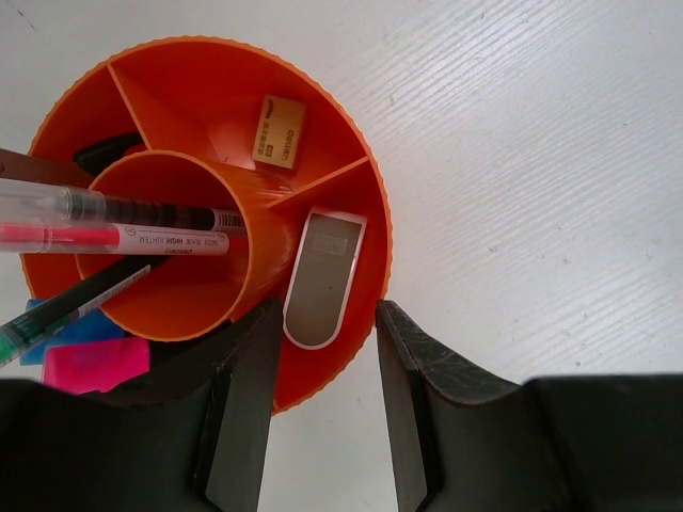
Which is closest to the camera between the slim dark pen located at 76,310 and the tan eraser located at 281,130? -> the slim dark pen
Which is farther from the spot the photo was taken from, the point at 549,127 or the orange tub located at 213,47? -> the point at 549,127
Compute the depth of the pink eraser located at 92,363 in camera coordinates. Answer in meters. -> about 0.149 meters
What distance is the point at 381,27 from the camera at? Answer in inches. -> about 9.0 inches
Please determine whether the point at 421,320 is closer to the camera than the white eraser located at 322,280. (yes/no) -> no
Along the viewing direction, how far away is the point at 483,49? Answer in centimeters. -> about 22.4 centimeters
